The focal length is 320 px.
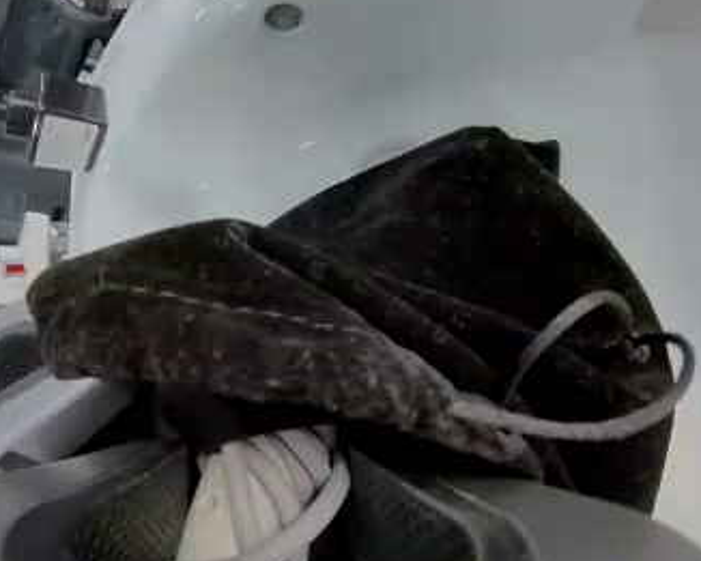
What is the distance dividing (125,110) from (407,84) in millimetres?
218

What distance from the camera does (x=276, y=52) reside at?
0.16 meters

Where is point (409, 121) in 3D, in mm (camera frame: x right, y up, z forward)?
(41, 101, 201)

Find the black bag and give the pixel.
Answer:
[437,286]

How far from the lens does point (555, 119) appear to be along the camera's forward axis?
15.3cm

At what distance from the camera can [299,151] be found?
24.0 centimetres

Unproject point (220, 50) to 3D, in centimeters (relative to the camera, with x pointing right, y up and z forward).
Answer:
(-6.8, 13.5, 15.5)

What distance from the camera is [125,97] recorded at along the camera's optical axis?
8.07 inches

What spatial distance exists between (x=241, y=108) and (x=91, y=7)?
0.99m

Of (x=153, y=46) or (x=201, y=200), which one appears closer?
(x=153, y=46)

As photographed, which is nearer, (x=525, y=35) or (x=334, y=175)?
(x=525, y=35)

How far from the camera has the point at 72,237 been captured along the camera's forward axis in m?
0.29

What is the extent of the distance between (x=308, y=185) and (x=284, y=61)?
10.1 centimetres

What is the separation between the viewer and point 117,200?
26.0 cm

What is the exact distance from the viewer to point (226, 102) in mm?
195

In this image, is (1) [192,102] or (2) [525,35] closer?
(2) [525,35]

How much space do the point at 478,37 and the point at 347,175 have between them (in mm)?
121

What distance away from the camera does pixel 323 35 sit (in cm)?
15.2
